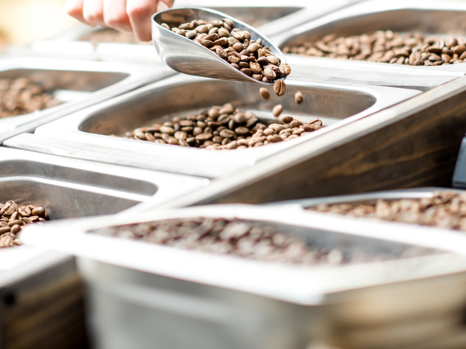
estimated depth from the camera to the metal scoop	103.7 cm
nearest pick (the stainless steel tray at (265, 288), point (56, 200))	the stainless steel tray at (265, 288)
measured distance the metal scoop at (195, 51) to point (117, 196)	15.9 cm
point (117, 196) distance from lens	94.4 cm
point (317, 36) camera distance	127.6 cm
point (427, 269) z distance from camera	72.3 cm
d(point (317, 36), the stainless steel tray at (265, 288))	59.1 cm
